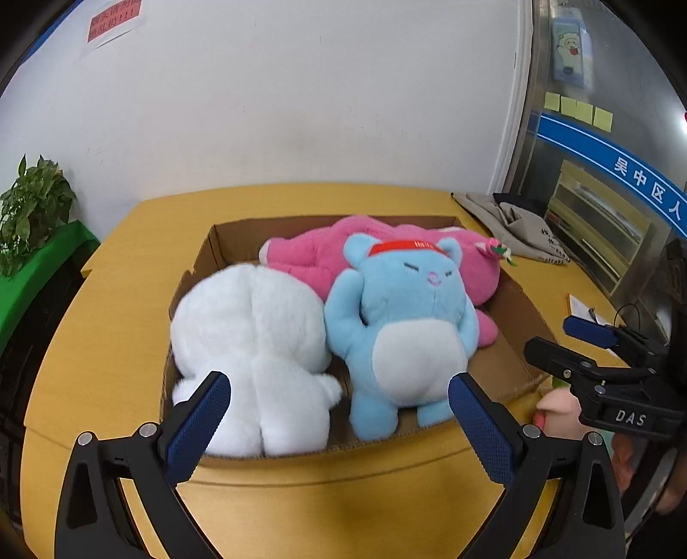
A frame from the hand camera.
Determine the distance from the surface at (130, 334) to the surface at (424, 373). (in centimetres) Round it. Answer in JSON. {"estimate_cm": 41}
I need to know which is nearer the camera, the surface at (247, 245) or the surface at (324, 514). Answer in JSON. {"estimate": "surface at (324, 514)"}
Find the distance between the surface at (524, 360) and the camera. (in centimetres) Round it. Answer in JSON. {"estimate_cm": 31}
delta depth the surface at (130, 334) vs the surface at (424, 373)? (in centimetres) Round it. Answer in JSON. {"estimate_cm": 10}
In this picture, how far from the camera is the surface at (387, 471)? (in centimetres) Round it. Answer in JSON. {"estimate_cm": 22}
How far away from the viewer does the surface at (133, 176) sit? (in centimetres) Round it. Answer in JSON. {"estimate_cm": 61}
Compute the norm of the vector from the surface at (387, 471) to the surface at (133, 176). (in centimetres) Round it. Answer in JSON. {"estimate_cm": 101}
